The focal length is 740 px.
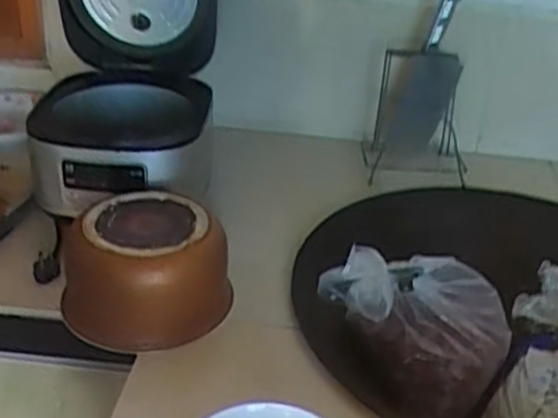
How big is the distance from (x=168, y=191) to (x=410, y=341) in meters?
0.367

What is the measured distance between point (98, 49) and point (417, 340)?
744mm

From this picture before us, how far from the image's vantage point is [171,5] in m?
1.185

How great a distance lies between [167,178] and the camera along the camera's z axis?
38.88 inches

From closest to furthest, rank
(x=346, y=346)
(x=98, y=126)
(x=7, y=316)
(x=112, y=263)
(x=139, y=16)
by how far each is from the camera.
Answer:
(x=112, y=263), (x=7, y=316), (x=346, y=346), (x=98, y=126), (x=139, y=16)

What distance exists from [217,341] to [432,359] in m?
0.273

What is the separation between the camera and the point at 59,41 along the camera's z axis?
1263mm

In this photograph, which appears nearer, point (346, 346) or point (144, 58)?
point (346, 346)

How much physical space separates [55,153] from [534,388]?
2.343 ft

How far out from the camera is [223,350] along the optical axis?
854mm

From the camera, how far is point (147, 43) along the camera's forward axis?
1.245 metres

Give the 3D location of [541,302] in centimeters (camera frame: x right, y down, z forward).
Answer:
(37.8, 13.5, 104.9)

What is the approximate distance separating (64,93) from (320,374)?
0.628 meters

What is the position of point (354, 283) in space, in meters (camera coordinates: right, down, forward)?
(0.095, 0.094, 0.925)

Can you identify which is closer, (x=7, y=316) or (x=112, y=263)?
(x=112, y=263)

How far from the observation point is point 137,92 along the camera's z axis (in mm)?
1228

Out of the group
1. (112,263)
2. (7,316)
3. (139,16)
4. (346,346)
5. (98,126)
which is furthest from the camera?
(139,16)

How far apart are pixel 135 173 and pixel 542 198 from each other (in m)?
0.842

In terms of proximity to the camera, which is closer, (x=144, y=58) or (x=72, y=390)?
(x=72, y=390)

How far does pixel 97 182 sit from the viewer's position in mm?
1018

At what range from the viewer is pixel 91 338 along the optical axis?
2.842ft

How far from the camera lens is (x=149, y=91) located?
1226mm

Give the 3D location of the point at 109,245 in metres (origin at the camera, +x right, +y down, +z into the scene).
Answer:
(-0.191, 0.041, 0.842)
